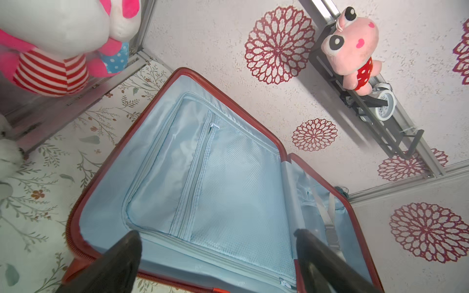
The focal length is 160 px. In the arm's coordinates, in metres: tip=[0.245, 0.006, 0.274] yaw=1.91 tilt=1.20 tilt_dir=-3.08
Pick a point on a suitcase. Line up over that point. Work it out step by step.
Suitcase: at (199, 180)
Going straight down, the gripper lands at: (145, 259)
Error right in the picture ≈ 0.063 m
Error up in the picture ≈ 0.116 m
Picture right, in the arm's axes = (cos(yaw), sin(yaw)) = (cos(1.91), sin(1.91)) = (-0.333, 0.943)
Picture up, in the arm's axes = (-sin(yaw), cos(yaw)) = (-0.943, -0.333)
Move = error right × picture right + error up × picture up = 0.063 × (-0.333, 0.943) + 0.116 × (-0.943, -0.333) = (-0.130, 0.021) m
Goal = tip + move = (0.245, 0.006) + (-0.130, 0.021) = (0.115, 0.027) m
Distance to move = √((-0.130)² + 0.021²) = 0.132 m
Lined up before moving (within 0.02 m)? 0.132 ≥ 0.02, so no
